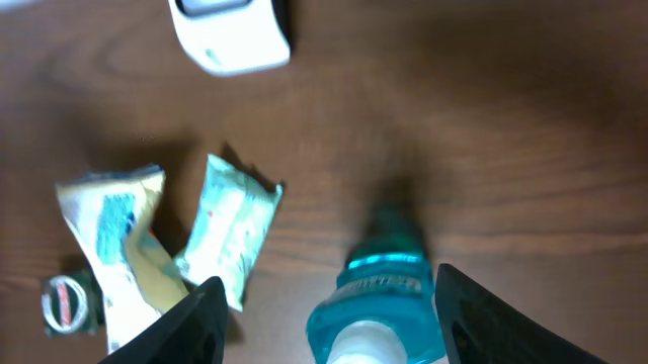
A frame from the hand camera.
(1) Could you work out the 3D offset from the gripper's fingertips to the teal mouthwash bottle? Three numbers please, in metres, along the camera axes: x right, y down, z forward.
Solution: [0.022, 0.028, 0.044]
